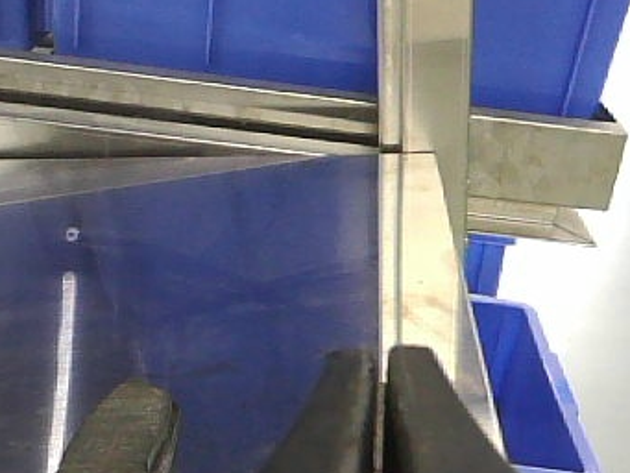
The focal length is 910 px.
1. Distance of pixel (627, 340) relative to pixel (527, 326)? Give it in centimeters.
71.3 cm
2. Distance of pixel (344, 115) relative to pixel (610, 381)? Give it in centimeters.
120.9 cm
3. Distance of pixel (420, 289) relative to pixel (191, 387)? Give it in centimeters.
13.3 cm
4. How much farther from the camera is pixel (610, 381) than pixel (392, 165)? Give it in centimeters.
108.0 cm
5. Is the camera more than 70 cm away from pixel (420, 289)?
No
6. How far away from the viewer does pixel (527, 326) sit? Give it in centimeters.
119.4 cm
